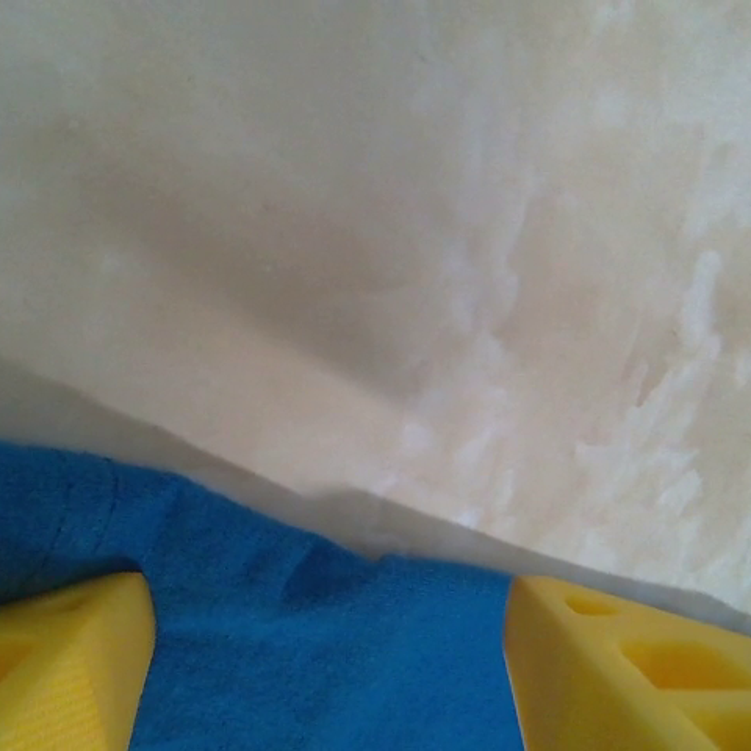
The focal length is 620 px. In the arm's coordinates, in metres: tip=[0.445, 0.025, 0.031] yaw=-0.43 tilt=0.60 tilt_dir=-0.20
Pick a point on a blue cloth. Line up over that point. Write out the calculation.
Blue cloth: pixel (296, 642)
Going straight down, the gripper lands at: (281, 562)
Offset right in the image ≈ 0.003 m
Offset up in the image ≈ -0.019 m
Image right, in the arm's axes = (cos(yaw), sin(yaw)) = (cos(-0.43), sin(-0.43)) = (0.909, -0.417)
Image up, in the arm's axes = (-sin(yaw), cos(yaw)) = (0.417, 0.909)
Move = offset right * image right + offset up * image up = 0.003 * (0.909, -0.417) + (-0.019) * (0.417, 0.909) = (-0.005, -0.019) m
Target = tip + move = (0.445, 0.025) + (-0.005, -0.019) = (0.440, 0.006) m
Distance to move = sqrt((-0.005)^2 + (-0.019)^2) = 0.01965 m
Lined up before moving (within 0.02 m)? 0.01965 < 0.02, so yes
